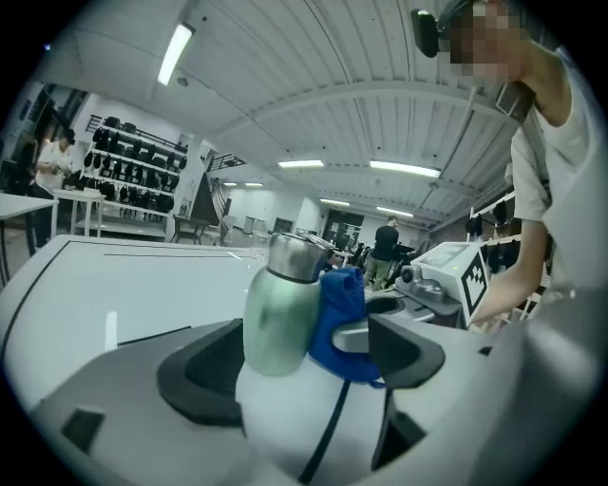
Is point [278, 138] further back in the scene than point [223, 232]? Return JSON. Answer: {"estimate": true}
Tell me the distance between the camera and point [305, 186]. Answer in meters. Return JSON. Answer: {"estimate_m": 4.53}
Say how far point [223, 232] is from point [327, 163]. Answer in meters. Return JSON. Answer: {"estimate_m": 2.87}
how far is point [373, 158] from point [305, 186] in real life
Answer in meters. Return JSON. Answer: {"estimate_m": 2.48}
How far back is point [327, 163] relative to point [346, 149], as seen by the camera, in meters? Return JSON. Answer: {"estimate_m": 0.76}
Would point [373, 158] be more than 4.3 metres from the camera in this shot? Return JSON. Answer: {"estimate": false}
What is the Euclidean distance between point [346, 149] and point [278, 138], in meters? Return JSON. Answer: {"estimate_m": 1.45}
Give the depth of point [326, 139] relative to the camera. Answer in meters. Return JSON. Answer: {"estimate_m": 2.37}
